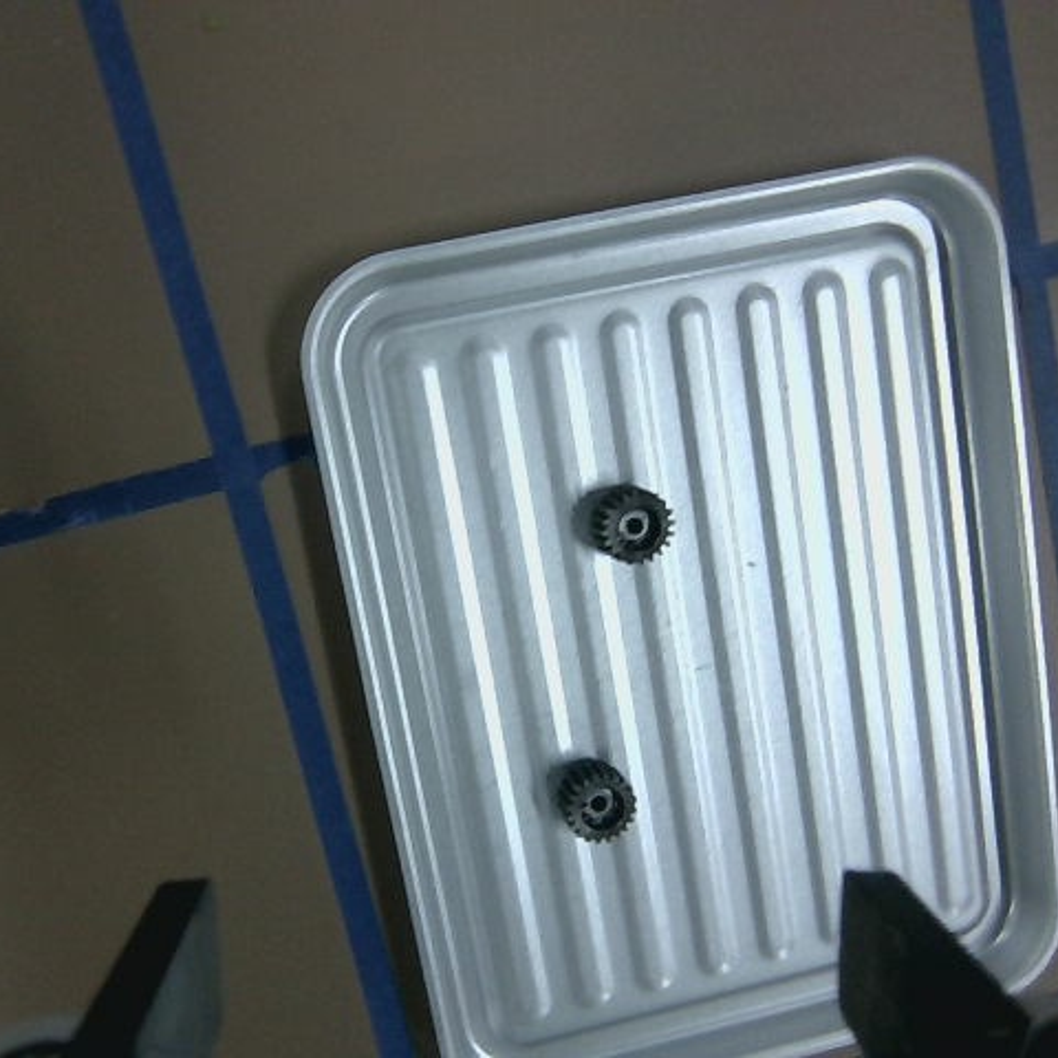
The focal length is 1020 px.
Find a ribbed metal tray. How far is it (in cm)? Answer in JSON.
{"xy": [810, 684], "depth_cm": 31.0}
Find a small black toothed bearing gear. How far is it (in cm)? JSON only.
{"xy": [596, 794], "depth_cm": 29.7}
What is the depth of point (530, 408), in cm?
28.9
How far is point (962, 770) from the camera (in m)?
0.32
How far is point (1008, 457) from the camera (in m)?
0.30
